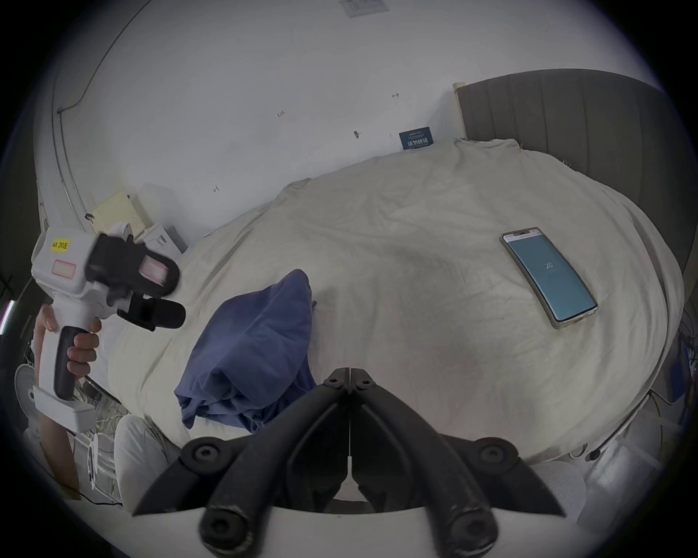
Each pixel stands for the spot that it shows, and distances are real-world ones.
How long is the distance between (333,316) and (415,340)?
11.3 cm

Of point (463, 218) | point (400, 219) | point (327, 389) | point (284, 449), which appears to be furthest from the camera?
point (400, 219)

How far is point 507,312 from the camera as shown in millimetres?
177

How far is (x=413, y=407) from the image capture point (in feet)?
0.503

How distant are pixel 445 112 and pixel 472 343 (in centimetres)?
122.4

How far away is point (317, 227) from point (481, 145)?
27.68 inches

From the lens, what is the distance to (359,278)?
30.4cm

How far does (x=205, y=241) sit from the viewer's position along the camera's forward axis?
1063 mm

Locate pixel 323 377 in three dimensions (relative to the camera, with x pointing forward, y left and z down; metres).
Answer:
(0.205, 0.027, 0.106)

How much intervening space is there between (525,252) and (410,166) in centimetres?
55.6

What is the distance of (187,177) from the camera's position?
1.064 meters

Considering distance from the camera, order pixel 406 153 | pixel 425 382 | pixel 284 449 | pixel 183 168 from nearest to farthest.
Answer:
pixel 284 449 < pixel 425 382 < pixel 406 153 < pixel 183 168

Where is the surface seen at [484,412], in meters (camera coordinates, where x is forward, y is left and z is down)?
(0.124, -0.113, 0.111)

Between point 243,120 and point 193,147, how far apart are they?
1.427 feet

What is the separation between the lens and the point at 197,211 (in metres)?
1.245

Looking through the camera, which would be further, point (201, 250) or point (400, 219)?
point (201, 250)

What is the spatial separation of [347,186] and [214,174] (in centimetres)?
103.7

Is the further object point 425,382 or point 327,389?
point 425,382

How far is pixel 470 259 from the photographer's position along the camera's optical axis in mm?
250

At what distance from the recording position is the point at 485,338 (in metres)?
0.171

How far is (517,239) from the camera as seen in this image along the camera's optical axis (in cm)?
23.3

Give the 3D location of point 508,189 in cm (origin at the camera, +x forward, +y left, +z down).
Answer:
(31.4, -32.7, -18.4)
